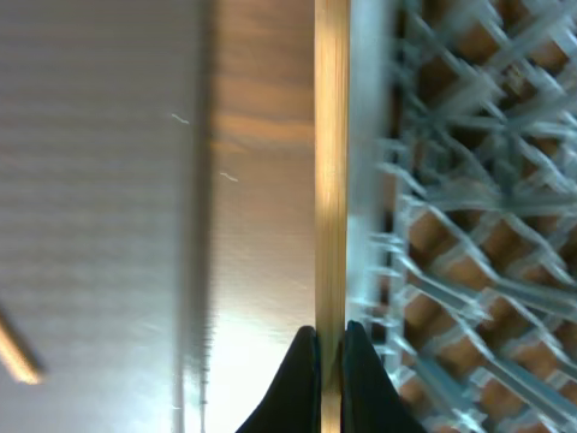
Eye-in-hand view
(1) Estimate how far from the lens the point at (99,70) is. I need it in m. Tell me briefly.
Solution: I'd estimate 0.268 m.
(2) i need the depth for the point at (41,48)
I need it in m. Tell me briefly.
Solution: I'd say 0.269 m.
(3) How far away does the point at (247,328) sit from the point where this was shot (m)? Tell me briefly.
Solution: The depth is 0.269 m.
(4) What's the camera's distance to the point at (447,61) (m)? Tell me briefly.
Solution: It's roughly 0.254 m from the lens.
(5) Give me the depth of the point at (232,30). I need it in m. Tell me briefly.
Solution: 0.270 m, roughly.
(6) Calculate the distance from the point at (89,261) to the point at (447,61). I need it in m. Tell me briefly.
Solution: roughly 0.274 m
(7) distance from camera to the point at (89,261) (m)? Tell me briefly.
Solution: Estimated at 0.269 m.
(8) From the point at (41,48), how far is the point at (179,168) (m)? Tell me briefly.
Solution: 0.120 m or so.
